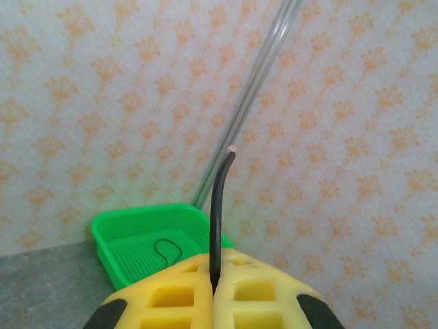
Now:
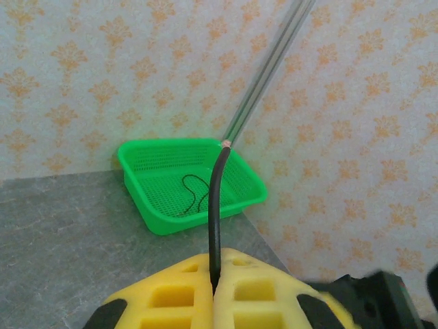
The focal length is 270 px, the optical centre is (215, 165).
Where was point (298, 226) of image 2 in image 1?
hidden
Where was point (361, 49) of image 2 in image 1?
[301, 125]
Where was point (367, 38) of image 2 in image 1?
[304, 116]
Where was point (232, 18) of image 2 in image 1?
[192, 103]
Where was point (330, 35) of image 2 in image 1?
[276, 114]
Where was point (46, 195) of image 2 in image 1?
[18, 273]
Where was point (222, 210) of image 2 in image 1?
hidden
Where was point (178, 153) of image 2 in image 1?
[150, 220]
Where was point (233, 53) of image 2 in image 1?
[195, 130]
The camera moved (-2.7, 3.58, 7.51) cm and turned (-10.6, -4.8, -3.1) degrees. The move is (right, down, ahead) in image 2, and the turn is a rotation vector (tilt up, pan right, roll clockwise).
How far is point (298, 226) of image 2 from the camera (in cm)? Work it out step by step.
Same point in image 1: hidden, so can't triangulate
Depth by eye ~ 74.0 cm
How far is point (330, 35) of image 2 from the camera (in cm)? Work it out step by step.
Same point in image 1: (276, 114)
Lens distortion: small
Without the rotation = (276, 114) rotated by (10.6, 4.8, 3.1) degrees = (309, 62)
Disparity in y = 62 - 35 = 27 px
Pixels from centre = 62 - 165 = -103 px
Depth = (focal length * move down - pixels from centre * move ahead) / disparity = (270 * 3.58 - (-103) * 7.51) / 27 = (966.6 - (-773.53)) / 27 = 1740.13 / 27 = 64.4 cm
